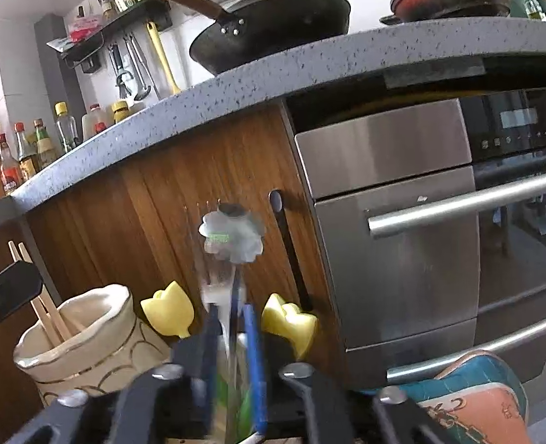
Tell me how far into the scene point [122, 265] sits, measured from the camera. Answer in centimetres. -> Approximately 39.7 centimetres.
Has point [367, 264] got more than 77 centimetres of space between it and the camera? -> No.
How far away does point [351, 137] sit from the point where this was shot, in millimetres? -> Approximately 308 millimetres.
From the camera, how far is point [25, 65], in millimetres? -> Approximately 703 millimetres.
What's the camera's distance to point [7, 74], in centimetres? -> Approximately 62.8 centimetres.
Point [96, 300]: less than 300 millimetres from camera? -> Yes.
